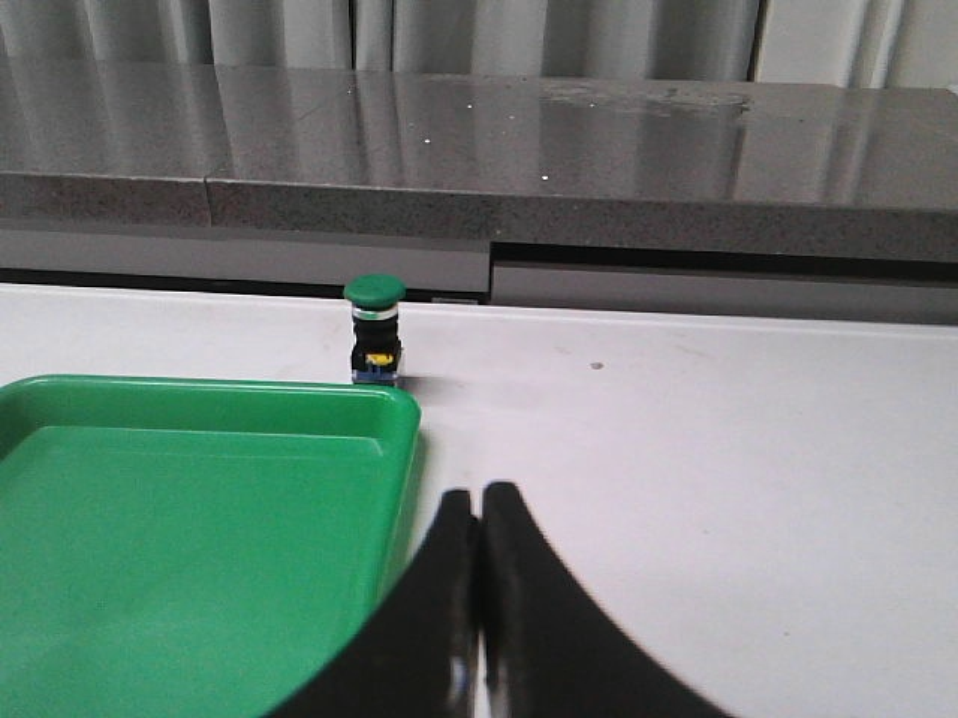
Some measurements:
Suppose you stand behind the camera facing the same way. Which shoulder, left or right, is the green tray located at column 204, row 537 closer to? left
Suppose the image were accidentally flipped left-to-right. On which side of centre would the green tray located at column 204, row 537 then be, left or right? right
